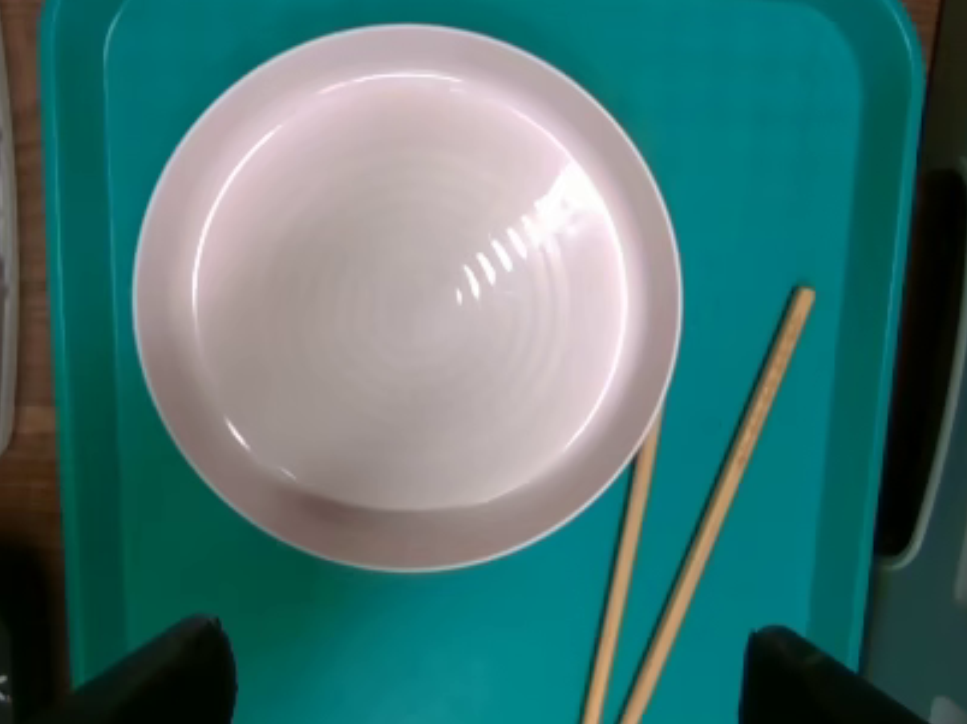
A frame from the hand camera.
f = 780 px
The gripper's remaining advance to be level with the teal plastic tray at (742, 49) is 23.8 centimetres.
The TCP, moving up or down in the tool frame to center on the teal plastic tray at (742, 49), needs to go 5.5 centimetres up.
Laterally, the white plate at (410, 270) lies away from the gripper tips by 2.8 centimetres left.
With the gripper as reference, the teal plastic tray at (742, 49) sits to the right.
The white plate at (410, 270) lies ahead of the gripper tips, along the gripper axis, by 19.7 centimetres.
